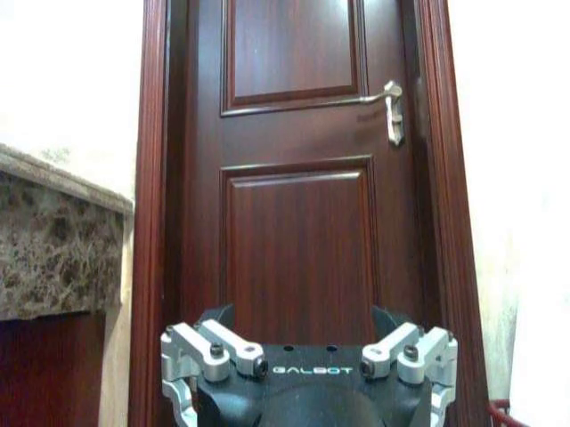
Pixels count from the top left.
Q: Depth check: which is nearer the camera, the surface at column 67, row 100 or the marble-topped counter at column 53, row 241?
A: the marble-topped counter at column 53, row 241
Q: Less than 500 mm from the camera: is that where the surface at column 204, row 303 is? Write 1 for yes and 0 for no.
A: 0
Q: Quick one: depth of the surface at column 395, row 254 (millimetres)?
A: 812 mm
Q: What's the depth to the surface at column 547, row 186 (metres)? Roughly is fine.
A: 0.70 m
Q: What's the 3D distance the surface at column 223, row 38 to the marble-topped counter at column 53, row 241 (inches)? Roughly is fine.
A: 26 in
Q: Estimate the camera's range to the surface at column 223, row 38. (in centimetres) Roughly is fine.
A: 96 cm
